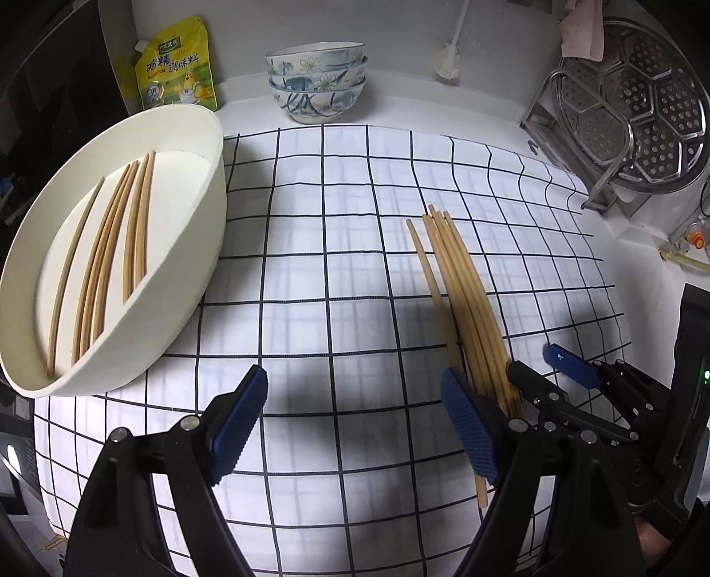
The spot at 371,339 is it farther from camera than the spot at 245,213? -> No
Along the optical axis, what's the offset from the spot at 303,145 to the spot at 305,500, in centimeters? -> -11.3 centimeters
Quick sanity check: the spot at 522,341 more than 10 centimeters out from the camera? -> Yes
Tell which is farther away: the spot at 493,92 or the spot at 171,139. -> The spot at 493,92
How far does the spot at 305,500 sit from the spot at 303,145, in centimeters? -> 30.7 centimeters
